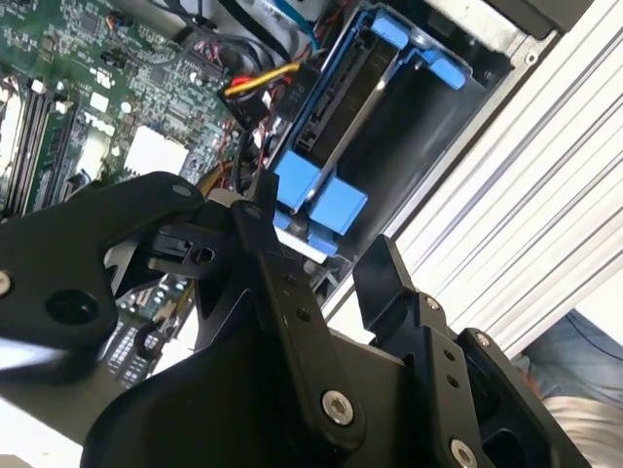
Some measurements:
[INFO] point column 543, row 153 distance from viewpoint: 34.9 cm
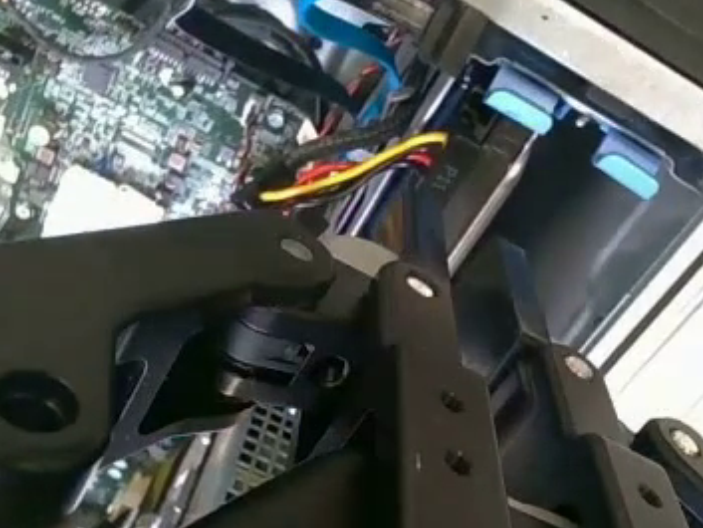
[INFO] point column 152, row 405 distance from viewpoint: 9.8 cm
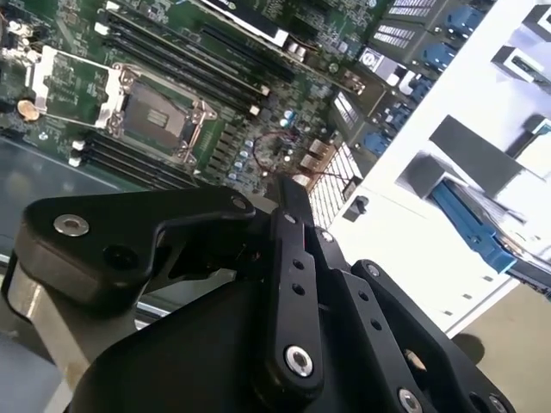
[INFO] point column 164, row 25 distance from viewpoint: 29.0 cm
